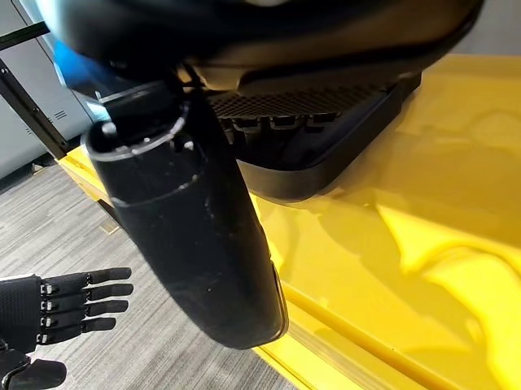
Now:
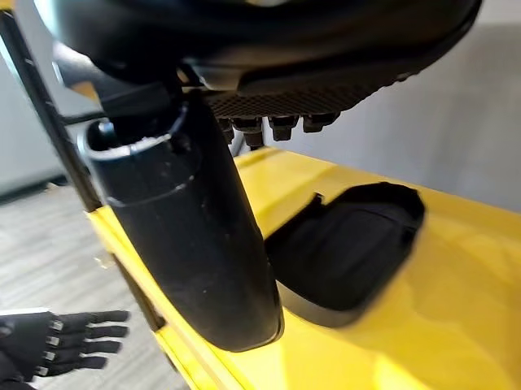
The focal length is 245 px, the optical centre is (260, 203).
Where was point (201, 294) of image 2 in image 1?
on the gripper
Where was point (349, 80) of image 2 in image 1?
on the gripper
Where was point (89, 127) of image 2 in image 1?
on the gripper
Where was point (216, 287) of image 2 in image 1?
on the gripper
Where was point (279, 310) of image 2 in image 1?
on the gripper
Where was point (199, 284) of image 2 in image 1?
on the gripper
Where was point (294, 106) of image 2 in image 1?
on the gripper
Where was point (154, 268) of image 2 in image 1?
on the gripper
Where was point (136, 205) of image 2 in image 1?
on the gripper
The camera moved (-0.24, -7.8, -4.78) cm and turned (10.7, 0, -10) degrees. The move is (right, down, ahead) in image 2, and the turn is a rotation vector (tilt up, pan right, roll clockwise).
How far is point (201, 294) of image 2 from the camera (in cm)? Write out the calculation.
Match in image 1: it moves with the camera, so can't triangulate
Estimated depth ≈ 7.2 cm
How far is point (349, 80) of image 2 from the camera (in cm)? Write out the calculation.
Match in image 1: it moves with the camera, so can't triangulate
Estimated depth ≈ 6.0 cm
